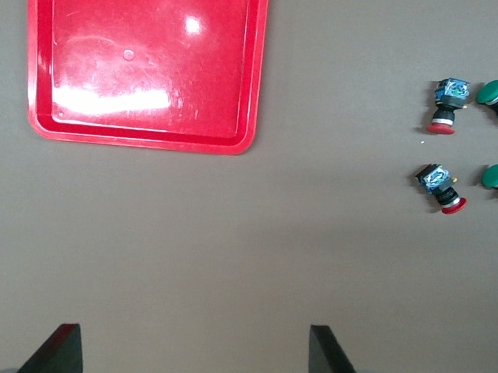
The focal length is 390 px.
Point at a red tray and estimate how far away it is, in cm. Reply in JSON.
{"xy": [146, 58], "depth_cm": 57.6}
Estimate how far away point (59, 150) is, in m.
0.600
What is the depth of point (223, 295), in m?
0.652
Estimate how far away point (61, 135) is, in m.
0.574
